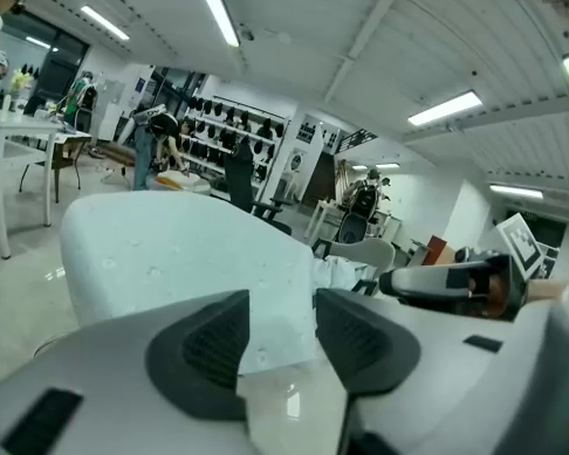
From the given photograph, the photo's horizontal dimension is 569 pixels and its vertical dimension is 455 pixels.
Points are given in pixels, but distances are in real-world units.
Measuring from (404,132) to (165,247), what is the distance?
4.54 m

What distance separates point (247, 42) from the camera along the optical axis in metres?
1.99

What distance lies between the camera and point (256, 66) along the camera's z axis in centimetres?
268.8

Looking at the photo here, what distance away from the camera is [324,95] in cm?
301.7

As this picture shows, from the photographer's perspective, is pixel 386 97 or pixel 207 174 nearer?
pixel 386 97

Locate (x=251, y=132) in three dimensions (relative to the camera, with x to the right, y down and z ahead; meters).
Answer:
(-0.625, -1.757, 2.957)

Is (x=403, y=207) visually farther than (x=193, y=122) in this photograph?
Yes

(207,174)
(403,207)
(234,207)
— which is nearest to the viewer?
(234,207)

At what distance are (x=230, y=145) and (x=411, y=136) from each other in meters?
3.74

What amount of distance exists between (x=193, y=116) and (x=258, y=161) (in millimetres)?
1592

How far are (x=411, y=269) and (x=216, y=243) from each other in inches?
15.44

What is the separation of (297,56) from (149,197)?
3.19 m

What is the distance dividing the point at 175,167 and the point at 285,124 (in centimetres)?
228.2

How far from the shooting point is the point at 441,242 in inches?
118.34

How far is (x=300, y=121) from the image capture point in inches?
127.90

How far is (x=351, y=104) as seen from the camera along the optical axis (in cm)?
299.0

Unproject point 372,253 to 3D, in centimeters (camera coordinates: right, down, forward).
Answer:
(57.2, 17.7, 108.8)

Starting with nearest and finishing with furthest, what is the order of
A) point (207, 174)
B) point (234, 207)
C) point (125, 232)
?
1. point (125, 232)
2. point (234, 207)
3. point (207, 174)

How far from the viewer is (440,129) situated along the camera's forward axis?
2184 mm

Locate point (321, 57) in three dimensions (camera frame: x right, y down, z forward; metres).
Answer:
(0.582, -2.563, 1.943)

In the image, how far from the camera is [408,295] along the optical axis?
0.14 meters

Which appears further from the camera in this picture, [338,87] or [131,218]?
[338,87]

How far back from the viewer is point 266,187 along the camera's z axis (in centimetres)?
354.7
